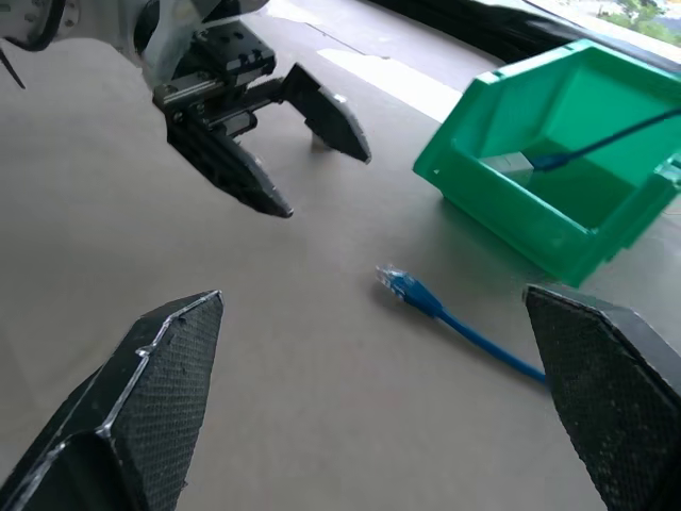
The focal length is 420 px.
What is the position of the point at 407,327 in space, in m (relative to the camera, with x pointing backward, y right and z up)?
(-0.226, 0.039, -0.039)

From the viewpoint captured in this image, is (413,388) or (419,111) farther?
(419,111)

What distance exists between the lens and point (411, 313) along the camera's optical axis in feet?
0.762

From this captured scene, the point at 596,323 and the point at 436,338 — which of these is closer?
the point at 596,323

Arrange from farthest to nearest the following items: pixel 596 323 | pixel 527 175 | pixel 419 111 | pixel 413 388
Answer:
pixel 419 111 > pixel 527 175 > pixel 413 388 > pixel 596 323

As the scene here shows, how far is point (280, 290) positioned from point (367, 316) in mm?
51

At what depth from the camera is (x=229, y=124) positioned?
253 millimetres

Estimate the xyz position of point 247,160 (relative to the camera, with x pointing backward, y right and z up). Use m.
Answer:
(-0.202, -0.042, 0.046)

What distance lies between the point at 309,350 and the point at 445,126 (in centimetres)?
15.5

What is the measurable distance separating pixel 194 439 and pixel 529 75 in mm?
291

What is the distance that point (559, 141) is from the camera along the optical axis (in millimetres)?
357

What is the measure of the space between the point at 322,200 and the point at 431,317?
4.39 inches

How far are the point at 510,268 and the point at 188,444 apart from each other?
231 mm

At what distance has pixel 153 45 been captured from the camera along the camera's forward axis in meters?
0.211

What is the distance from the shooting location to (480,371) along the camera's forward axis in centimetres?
21.2

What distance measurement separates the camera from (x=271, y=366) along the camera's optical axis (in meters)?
0.205

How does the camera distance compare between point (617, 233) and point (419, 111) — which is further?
point (419, 111)

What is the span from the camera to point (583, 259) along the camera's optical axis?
231 millimetres

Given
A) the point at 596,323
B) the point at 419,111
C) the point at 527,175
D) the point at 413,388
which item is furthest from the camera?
the point at 419,111

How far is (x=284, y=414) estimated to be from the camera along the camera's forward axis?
7.46 inches

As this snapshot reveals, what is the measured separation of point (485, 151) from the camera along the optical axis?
0.294m

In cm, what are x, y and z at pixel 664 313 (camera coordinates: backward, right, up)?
(-24.9, 19.8, -3.5)

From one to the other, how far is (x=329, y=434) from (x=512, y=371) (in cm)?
9.9
